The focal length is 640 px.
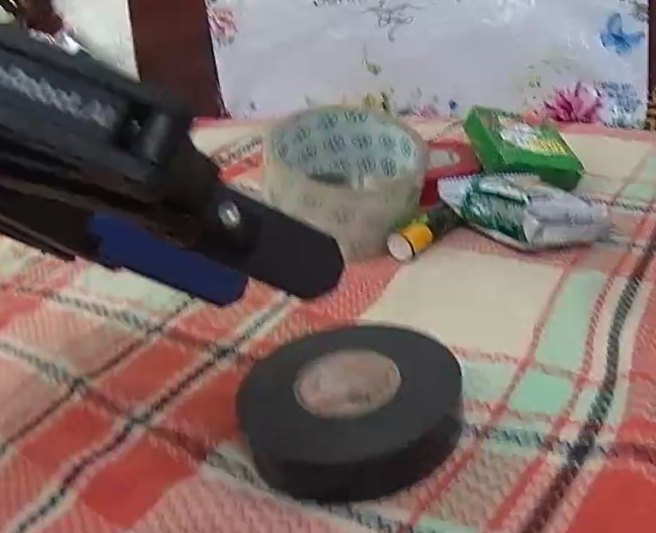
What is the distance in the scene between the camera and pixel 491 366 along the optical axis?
218 mm

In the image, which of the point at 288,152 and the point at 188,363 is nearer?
the point at 188,363

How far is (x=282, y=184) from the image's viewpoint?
30.0cm

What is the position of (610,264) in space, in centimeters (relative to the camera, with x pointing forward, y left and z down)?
(27.2, -12.7, -0.4)

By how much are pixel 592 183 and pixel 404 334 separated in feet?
0.702

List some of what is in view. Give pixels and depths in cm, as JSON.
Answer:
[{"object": "small battery", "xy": [413, 236], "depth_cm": 30.3}]

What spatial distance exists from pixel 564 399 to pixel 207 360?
0.138 meters

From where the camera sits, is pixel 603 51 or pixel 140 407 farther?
pixel 603 51

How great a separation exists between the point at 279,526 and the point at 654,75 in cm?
44.5

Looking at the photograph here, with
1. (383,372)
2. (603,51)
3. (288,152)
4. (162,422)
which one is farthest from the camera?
(603,51)

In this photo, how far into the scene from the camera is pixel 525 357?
0.219 metres

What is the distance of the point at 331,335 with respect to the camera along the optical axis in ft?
0.720

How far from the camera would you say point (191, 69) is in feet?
2.380

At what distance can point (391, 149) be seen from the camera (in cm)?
34.5

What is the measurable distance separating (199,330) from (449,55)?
374 millimetres

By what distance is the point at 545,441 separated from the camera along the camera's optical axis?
7.01 inches

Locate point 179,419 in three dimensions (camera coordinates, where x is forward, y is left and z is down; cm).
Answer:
(22.1, 5.4, 5.2)

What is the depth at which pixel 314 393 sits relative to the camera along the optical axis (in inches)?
7.54
